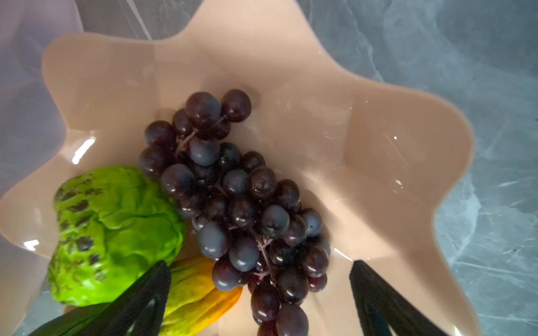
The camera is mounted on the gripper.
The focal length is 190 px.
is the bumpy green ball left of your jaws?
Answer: yes
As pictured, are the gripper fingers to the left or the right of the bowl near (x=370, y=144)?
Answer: left
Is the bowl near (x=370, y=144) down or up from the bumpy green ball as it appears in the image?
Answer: up
